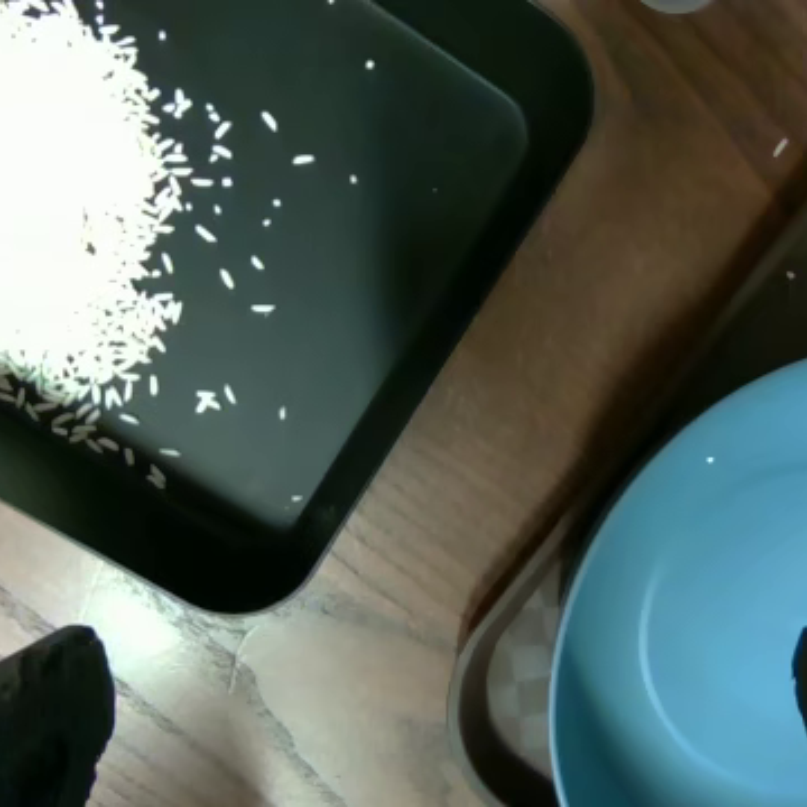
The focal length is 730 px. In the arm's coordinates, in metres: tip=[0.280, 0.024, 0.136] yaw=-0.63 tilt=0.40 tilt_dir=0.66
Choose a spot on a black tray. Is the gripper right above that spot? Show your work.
Black tray: pixel (451, 124)
Going straight down, the gripper lands at: (395, 475)
Offset right in the image ≈ 0.018 m
Offset up in the image ≈ 0.112 m
Image right, in the arm's axes = (cos(yaw), sin(yaw)) = (cos(-0.63), sin(-0.63)) = (0.808, -0.589)
Image up, in the arm's axes = (-sin(yaw), cos(yaw)) = (0.589, 0.808)
Move = offset right × image right + offset up × image up = 0.018 × (0.808, -0.589) + 0.112 × (0.589, 0.808) = (0.081, 0.080) m
New position = tip + move = (0.280, 0.024) + (0.081, 0.080) = (0.361, 0.104) m
Distance to move = √(0.081² + 0.080²) = 0.114 m
Lined up (within 0.02 m)? 0.114 ≥ 0.02, so no
